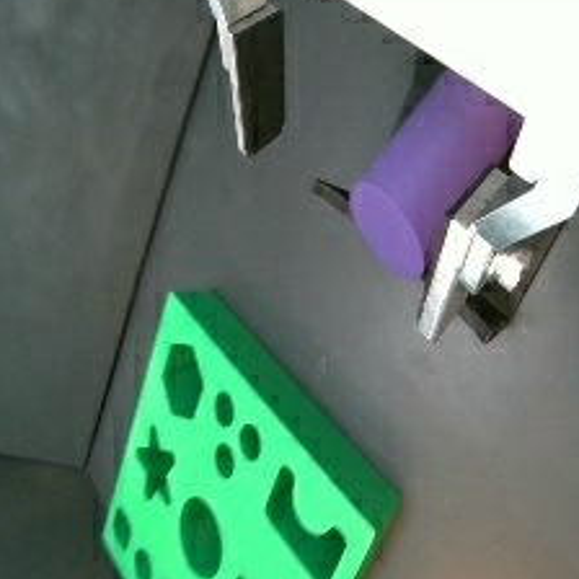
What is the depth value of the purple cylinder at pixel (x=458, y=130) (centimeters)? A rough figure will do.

20 cm

